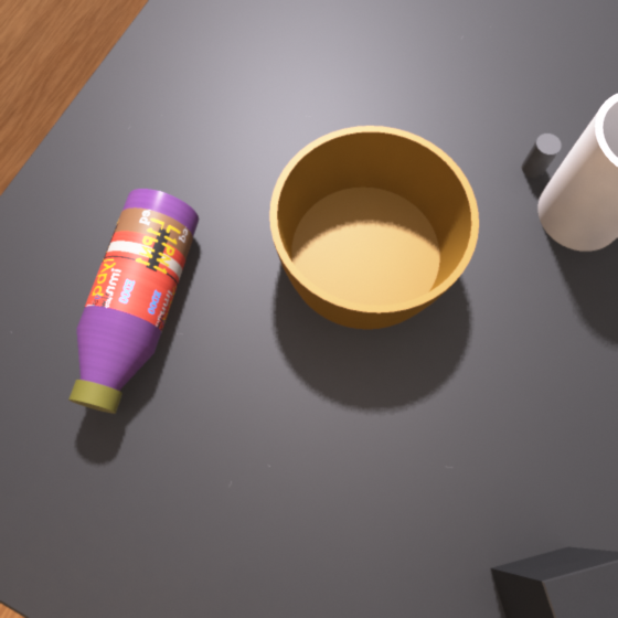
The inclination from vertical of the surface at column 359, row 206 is 90°.
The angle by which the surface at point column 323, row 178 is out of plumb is 9°.
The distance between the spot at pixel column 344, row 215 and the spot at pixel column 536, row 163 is 5.9 inches.
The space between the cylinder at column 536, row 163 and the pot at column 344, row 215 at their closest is 3.1 inches.
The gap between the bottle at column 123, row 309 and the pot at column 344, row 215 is 2.3 inches.
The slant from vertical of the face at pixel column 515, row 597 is 0°.
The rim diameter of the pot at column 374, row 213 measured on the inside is 4.9 inches.
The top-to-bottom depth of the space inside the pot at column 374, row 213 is 2.3 inches.
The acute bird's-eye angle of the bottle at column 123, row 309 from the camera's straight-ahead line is 13°.
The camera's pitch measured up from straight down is 19°.
